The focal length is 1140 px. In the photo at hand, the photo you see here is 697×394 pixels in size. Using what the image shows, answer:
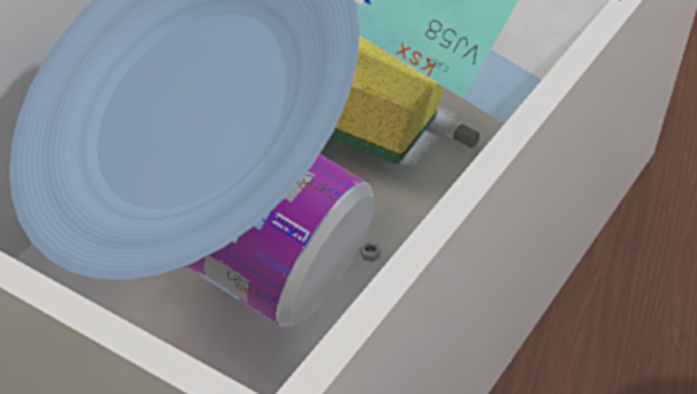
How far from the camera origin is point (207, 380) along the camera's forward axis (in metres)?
0.341

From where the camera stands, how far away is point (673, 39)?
58.5 centimetres

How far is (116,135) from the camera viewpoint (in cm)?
48.0

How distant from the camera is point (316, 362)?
346 mm

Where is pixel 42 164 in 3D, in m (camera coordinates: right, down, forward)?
(-0.128, -0.014, 0.479)

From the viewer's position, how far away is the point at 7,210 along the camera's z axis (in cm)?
57.8

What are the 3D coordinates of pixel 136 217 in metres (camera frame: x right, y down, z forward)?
(-0.083, 0.008, 0.448)

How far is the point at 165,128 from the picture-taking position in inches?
18.44

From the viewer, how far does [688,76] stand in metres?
0.729

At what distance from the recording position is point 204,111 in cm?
46.3

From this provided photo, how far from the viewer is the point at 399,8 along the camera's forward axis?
1.711 feet
